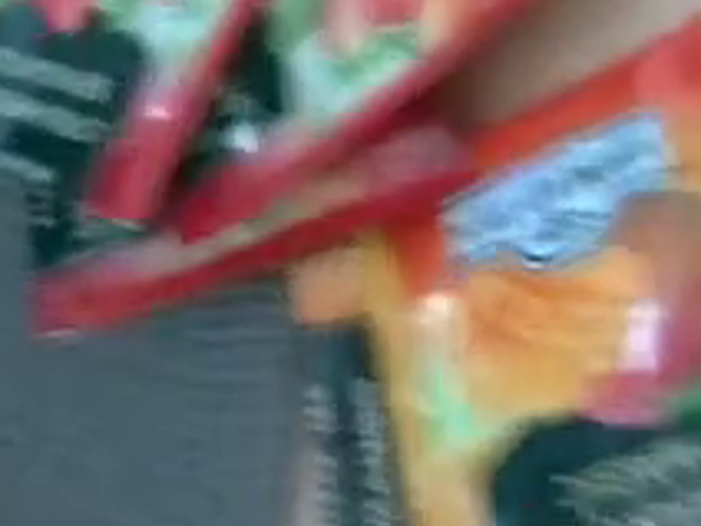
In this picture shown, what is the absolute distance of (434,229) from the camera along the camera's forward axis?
159 millimetres

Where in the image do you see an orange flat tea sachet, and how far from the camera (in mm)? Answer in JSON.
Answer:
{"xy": [696, 382], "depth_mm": 133}

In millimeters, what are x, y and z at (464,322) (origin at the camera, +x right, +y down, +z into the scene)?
(16, 9, 153)

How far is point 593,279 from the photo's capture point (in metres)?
0.14

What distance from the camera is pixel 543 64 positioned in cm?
16.0

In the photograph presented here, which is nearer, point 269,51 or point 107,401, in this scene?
point 269,51

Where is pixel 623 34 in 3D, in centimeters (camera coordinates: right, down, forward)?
(3.9, -3.2, 15.4)

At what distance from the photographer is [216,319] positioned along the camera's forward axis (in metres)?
0.18

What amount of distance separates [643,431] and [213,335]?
0.08 m

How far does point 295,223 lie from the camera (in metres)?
0.16

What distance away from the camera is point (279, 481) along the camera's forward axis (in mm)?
173

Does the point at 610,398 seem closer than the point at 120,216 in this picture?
Yes

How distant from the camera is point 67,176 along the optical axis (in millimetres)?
173

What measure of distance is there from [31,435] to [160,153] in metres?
0.07

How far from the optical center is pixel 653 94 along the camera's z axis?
0.15m

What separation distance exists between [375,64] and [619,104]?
0.116ft

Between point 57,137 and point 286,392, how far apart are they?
2.16 inches

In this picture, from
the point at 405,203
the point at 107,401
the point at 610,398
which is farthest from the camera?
the point at 107,401
